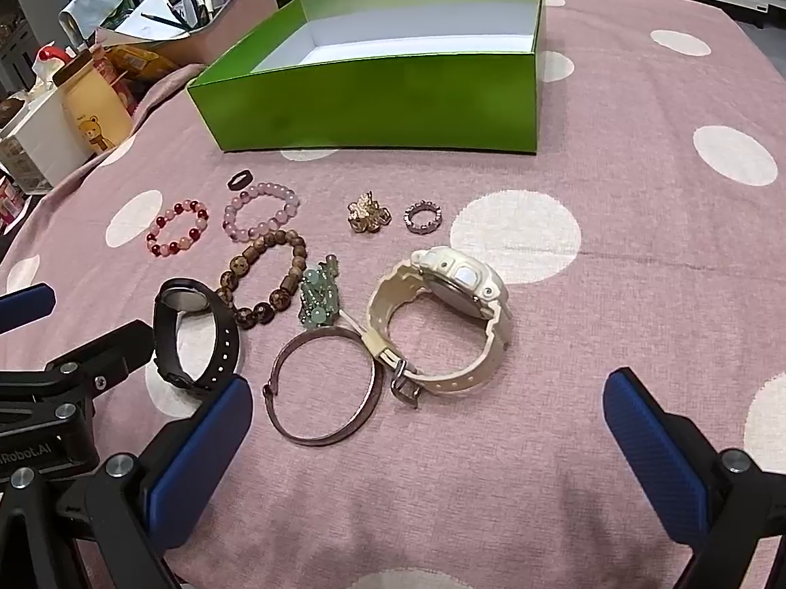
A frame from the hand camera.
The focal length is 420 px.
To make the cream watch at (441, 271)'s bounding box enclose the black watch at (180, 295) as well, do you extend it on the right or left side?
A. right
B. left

B. left

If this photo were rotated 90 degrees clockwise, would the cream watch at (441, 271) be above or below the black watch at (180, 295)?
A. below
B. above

A. below

